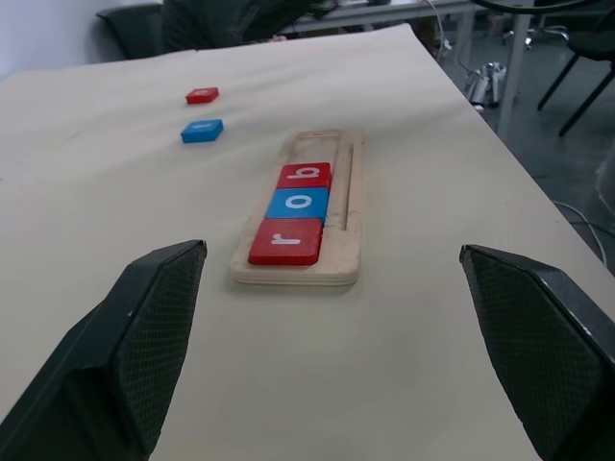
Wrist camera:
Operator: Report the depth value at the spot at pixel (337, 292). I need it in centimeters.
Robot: Close to 18.4cm.
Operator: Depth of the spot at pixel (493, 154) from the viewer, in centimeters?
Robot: Somewhere near 28.0cm.
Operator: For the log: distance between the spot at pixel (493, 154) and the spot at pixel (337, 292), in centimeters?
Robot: About 18.1cm apart.
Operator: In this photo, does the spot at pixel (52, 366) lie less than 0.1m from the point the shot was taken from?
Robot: yes
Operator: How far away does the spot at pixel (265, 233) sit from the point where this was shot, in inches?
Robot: 8.2in or so.
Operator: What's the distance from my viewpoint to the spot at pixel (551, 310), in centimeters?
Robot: 6.7cm.
